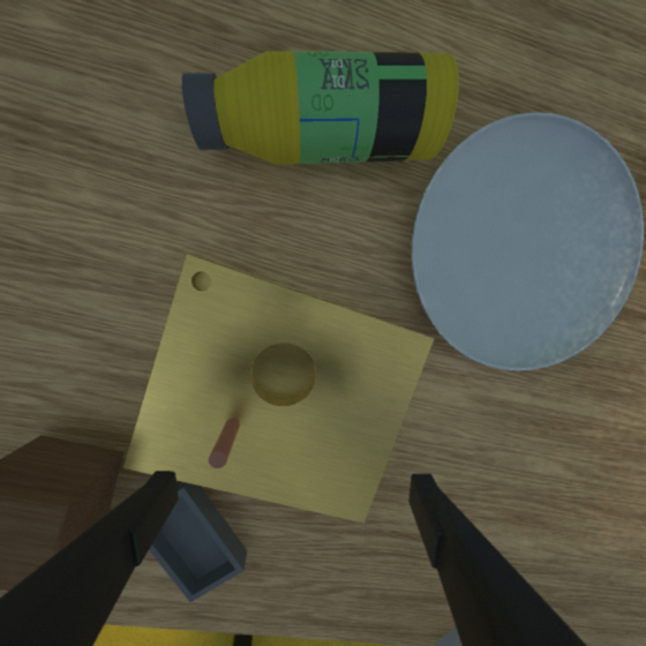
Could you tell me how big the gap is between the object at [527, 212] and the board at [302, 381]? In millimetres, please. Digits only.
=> 5
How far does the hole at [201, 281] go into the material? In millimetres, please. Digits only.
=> 6
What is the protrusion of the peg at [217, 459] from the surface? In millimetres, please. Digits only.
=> 34
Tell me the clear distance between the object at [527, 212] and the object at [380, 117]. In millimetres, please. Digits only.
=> 8
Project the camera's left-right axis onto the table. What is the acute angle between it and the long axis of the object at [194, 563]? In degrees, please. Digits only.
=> 61
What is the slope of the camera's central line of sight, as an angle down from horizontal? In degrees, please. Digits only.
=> 80
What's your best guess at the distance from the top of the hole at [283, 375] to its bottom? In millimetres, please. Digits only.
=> 10
